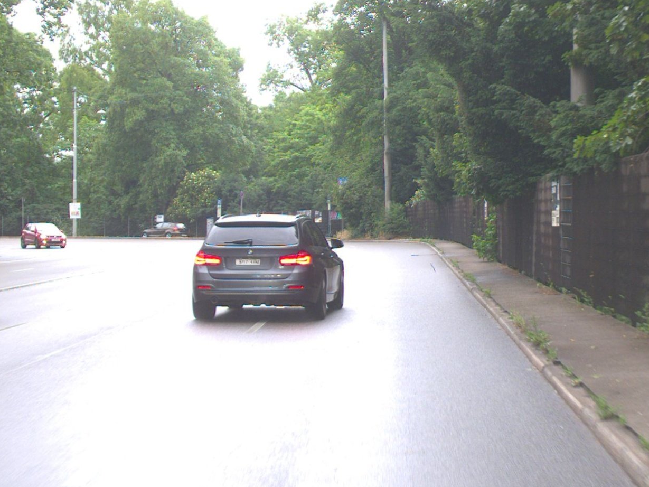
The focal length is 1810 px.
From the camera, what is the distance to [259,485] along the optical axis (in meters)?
10.1

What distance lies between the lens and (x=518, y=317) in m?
23.6

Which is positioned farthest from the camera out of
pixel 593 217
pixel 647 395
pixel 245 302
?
pixel 593 217

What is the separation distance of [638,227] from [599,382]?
7259 millimetres

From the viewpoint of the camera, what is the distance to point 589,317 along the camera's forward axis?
22213 mm

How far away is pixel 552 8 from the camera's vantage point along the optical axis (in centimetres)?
3314

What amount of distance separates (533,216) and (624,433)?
90.9ft

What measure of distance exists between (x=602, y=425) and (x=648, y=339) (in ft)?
20.0

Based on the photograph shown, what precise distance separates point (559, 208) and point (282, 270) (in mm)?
9693

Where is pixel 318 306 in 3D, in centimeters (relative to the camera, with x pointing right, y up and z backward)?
(-8, -82, -2388)

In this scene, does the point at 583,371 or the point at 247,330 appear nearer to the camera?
the point at 583,371

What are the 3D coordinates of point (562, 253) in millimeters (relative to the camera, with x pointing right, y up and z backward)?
(4081, -180, -30871)

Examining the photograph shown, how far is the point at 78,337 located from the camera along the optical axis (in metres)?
21.0

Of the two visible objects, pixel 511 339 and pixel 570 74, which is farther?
pixel 570 74

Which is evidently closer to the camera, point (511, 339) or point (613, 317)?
point (511, 339)

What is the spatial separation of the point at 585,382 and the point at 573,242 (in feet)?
47.7

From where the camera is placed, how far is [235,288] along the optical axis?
23.4 metres

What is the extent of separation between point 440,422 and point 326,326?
1034 centimetres

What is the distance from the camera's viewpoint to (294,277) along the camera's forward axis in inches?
923

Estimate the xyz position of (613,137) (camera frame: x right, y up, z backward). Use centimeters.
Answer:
(361, 131, -2247)

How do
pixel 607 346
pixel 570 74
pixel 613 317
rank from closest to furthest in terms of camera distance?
pixel 607 346 < pixel 613 317 < pixel 570 74

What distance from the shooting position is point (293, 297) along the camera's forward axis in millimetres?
23451

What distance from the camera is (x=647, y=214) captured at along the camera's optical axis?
66.7ft
